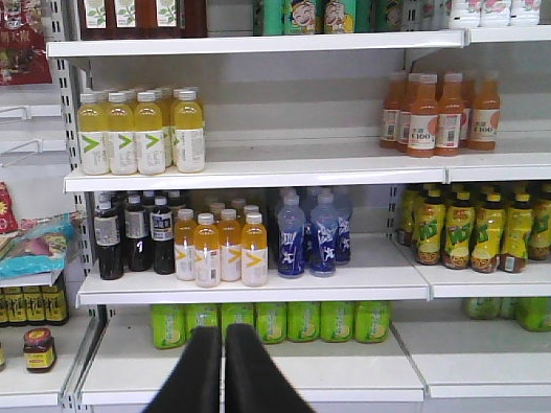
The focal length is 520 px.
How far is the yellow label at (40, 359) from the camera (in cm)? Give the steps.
True size ≈ 7.3 cm
Edges: (27, 362), (54, 356)
Apparent size = √((54 - 27)² + (362 - 356)²) = 28 px
Distance = focal length × true size / apparent size = 520 × 7.3 / 28 = 135.6 cm
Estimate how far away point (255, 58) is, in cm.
141.2
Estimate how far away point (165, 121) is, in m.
1.225
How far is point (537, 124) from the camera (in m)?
1.478
